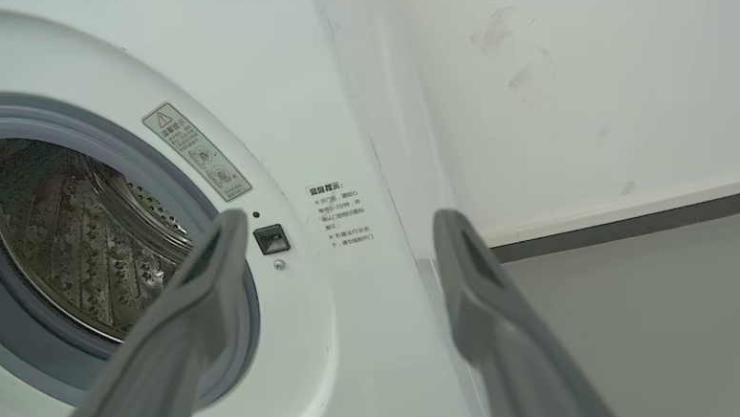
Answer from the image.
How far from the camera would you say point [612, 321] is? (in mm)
Its depth is about 804 millimetres.
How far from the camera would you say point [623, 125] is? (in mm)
Its depth is about 864 millimetres.
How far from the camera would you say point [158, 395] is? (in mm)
Its depth is about 69 millimetres.
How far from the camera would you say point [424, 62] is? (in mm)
Its depth is about 853 millimetres.
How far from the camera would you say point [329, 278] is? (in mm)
Its depth is about 335 millimetres.
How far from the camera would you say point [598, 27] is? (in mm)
Its depth is about 797 millimetres.
